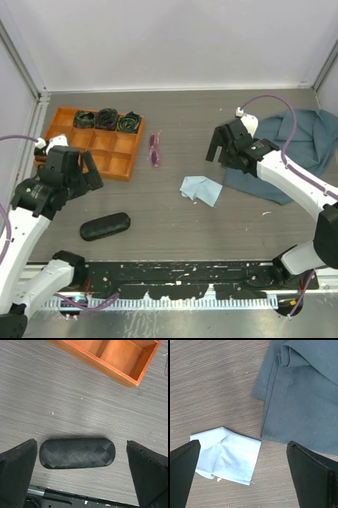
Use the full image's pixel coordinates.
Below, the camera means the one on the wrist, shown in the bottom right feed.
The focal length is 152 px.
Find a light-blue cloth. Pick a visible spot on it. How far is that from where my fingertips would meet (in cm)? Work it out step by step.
Where the fingertips would meet: pixel (241, 444), depth ≈ 14.9 cm
Light-blue cloth: pixel (225, 455), depth ≈ 27.5 cm
Forward = object depth - fingertip depth = 27.5 - 14.9 = 12.6 cm
Right of the fingertips ≈ -3.1 cm
Down from the fingertips ≈ 3.7 cm
Total distance = sqrt(forward^2 + right^2 + down^2) = sqrt(12.6^2 + (-3.1)^2 + 3.7^2) = 13.5 cm
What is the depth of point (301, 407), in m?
0.237
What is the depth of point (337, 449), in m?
0.239
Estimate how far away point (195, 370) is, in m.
0.265
